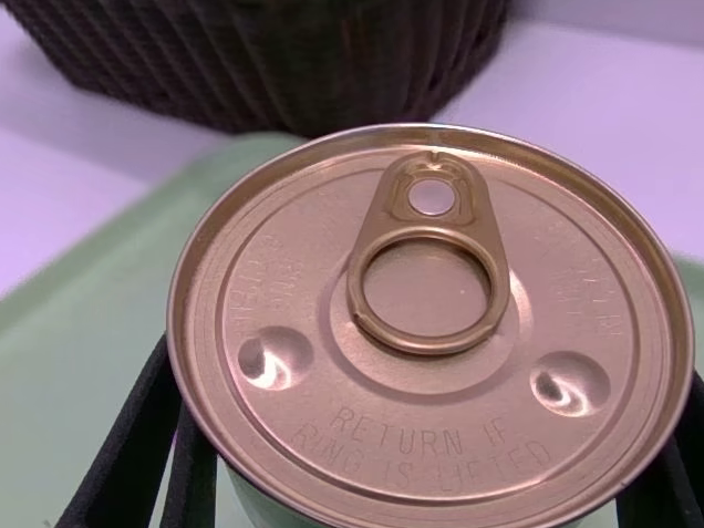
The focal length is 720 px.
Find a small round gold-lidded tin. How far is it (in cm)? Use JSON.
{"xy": [432, 340], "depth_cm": 9.2}
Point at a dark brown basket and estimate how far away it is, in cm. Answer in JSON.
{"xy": [304, 41], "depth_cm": 25.5}
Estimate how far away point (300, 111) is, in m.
0.298
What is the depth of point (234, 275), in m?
0.102
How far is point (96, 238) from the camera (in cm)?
29.6
